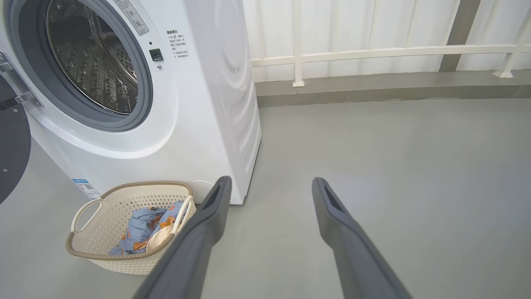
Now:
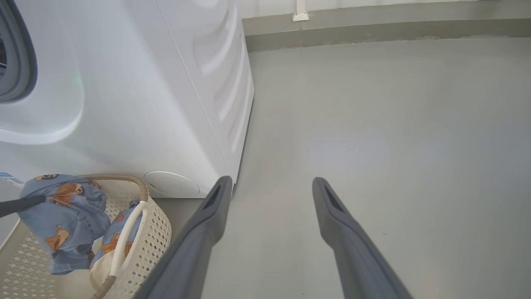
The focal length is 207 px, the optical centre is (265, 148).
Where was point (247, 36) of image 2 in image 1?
[258, 96]
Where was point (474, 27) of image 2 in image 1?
[429, 91]
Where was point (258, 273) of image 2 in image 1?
[260, 251]
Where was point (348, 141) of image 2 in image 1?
[328, 170]
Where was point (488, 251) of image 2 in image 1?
[418, 240]
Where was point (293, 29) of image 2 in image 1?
[292, 92]
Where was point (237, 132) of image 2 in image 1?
[249, 161]
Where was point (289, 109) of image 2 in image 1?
[287, 148]
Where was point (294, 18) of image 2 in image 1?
[293, 84]
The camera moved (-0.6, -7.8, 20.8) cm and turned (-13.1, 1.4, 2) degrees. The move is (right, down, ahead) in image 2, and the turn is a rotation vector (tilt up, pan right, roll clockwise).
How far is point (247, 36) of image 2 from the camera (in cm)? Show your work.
Match in image 1: (258, 96)
Lens distortion: small
Corrected for the turn = (258, 96) rotated by (13.1, -1.4, -2) degrees = (249, 42)
Shift in y = 42 - 36 = 6 px, too small to triangulate
Depth ~ 87.4 cm
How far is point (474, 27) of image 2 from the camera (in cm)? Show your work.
Match in image 1: (429, 91)
Lens distortion: too large to triangulate
Depth ~ 75.0 cm
